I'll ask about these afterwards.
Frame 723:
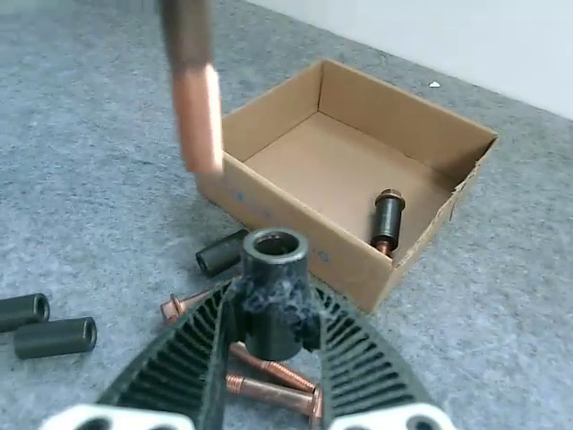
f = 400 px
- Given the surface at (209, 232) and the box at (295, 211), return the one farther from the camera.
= surface at (209, 232)
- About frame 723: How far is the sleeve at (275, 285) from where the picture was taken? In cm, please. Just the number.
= 10.6
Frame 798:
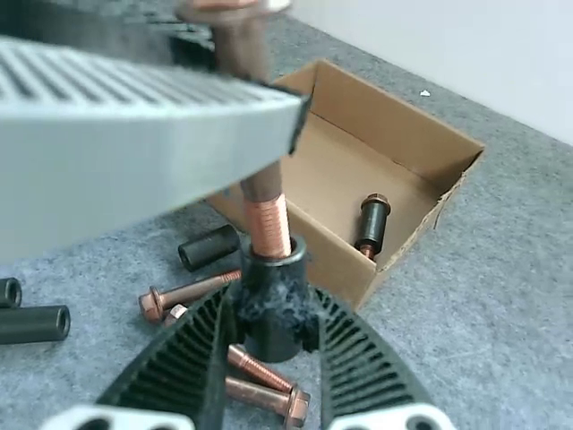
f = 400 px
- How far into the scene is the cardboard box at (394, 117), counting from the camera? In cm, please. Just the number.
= 31.6
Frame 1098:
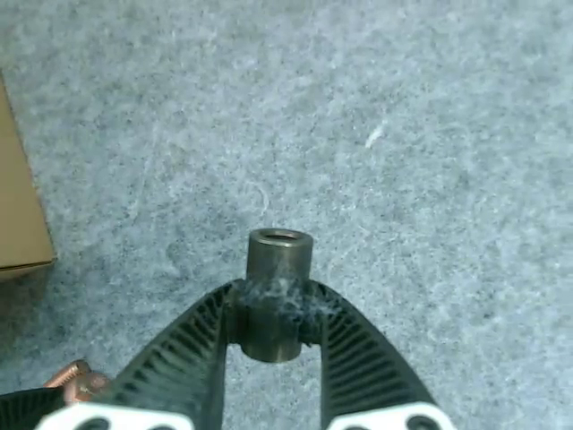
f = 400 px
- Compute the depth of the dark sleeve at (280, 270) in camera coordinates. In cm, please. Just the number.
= 10.8
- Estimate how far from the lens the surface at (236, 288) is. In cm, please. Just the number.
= 11.6
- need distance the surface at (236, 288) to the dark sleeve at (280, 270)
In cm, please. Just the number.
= 1.7
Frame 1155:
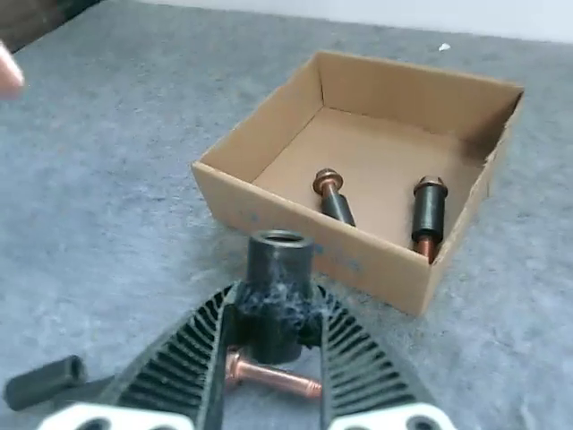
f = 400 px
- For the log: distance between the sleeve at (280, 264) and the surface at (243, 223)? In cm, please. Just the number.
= 15.4
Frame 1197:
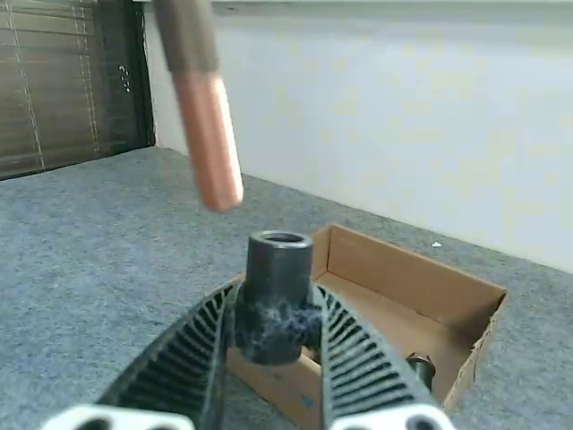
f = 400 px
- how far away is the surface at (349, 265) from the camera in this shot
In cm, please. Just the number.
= 36.2
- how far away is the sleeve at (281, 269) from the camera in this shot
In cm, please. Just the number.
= 10.4
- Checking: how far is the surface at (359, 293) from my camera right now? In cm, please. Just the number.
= 35.1
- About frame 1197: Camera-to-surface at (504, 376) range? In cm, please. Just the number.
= 27.6
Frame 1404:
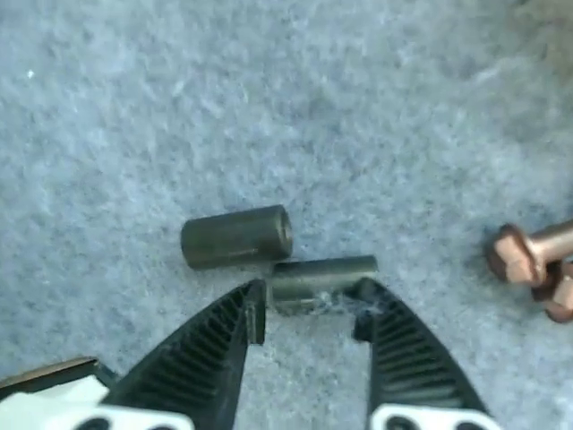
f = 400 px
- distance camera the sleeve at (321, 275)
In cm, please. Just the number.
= 12.7
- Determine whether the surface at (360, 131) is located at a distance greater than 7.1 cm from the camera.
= Yes
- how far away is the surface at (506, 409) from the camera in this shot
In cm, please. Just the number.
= 13.4
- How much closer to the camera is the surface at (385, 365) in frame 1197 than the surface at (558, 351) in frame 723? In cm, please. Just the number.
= 13.9
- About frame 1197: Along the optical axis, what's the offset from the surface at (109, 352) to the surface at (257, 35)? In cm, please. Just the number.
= 24.8
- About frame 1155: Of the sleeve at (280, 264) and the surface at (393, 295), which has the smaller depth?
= sleeve at (280, 264)
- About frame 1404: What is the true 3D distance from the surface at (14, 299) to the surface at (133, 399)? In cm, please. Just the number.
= 11.0
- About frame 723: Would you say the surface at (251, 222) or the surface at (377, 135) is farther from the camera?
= surface at (377, 135)
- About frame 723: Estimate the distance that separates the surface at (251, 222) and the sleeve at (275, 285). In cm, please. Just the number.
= 16.1
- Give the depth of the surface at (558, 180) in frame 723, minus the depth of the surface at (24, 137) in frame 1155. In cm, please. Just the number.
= -7.5
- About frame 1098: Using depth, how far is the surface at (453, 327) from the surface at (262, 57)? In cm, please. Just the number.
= 14.0
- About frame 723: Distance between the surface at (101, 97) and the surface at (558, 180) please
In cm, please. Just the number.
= 39.9
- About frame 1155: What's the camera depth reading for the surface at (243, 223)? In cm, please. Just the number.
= 25.7
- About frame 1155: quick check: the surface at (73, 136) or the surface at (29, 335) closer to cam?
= surface at (29, 335)
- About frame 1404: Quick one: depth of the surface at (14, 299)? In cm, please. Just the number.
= 15.7
